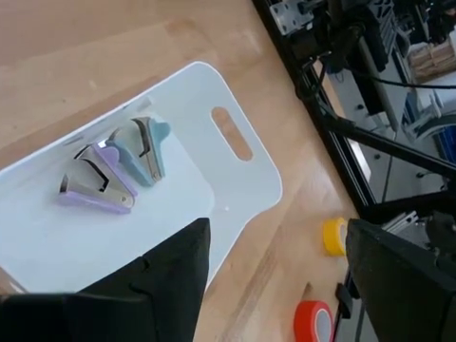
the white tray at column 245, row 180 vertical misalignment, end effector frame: down: 5.3 centimeters
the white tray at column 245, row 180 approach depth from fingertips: 18.3 centimeters
